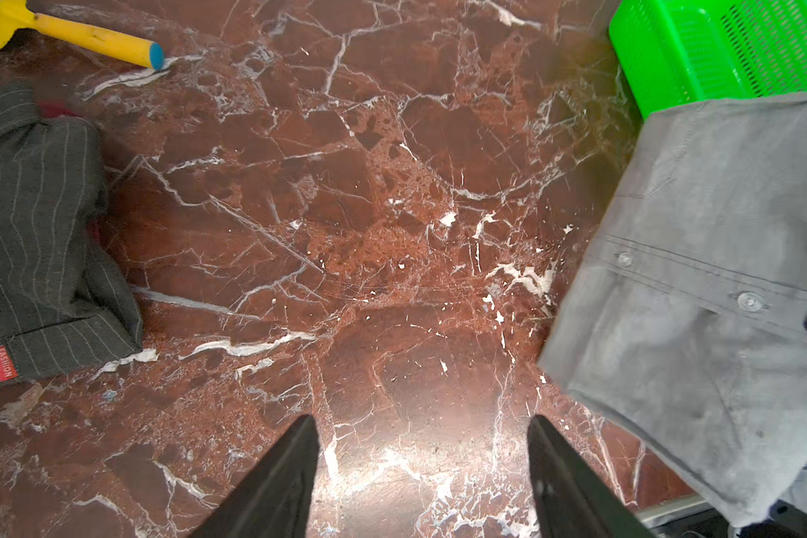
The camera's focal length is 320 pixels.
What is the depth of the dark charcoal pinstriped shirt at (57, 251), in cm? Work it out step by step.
Physical size ≈ 19.9 cm
Edge pixels: (57, 118), (57, 373)
Size in pixels = 373 - 118 = 255 px
Depth = focal length * physical size / size in pixels = 320 * 19.9 / 255 = 25.0 cm
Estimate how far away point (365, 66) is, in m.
0.395
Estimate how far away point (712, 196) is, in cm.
24.2
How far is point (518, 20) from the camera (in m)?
0.449
